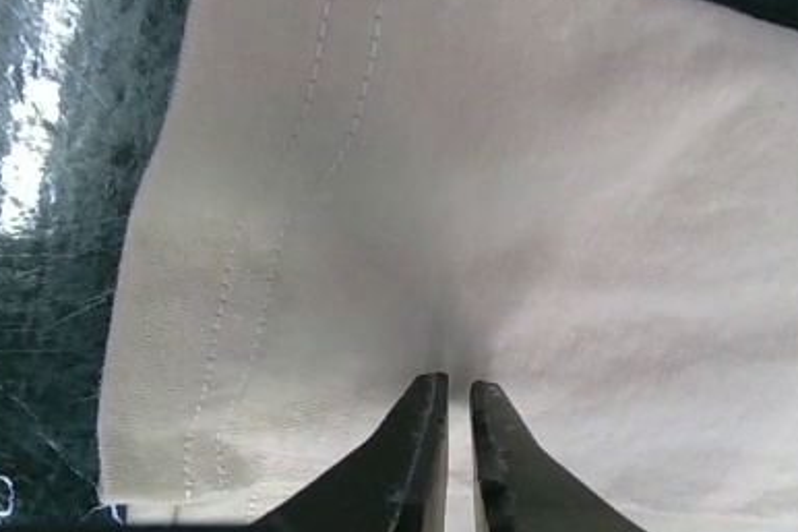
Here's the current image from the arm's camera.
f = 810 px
### In order to align with the tan cloth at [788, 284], should the arm translate left or right? Tell me briefly.
The answer is right.

### How far ahead of the fingertips, along the gripper's axis, is the tan cloth? No need to be exact. Tell me briefly.
Looks like 20 millimeters.

